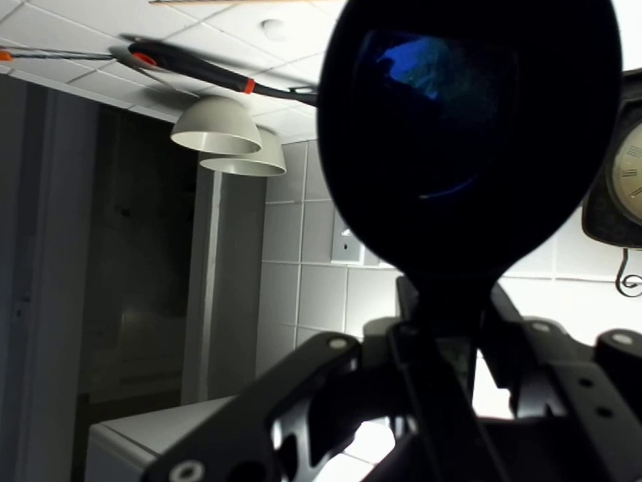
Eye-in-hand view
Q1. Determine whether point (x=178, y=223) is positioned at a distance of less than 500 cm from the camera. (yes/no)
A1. yes

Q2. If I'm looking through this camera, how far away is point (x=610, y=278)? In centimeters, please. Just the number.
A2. 54.8

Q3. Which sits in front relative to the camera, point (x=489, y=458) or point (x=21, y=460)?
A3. point (x=489, y=458)

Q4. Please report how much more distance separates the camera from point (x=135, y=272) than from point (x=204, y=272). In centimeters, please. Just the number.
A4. 186.9

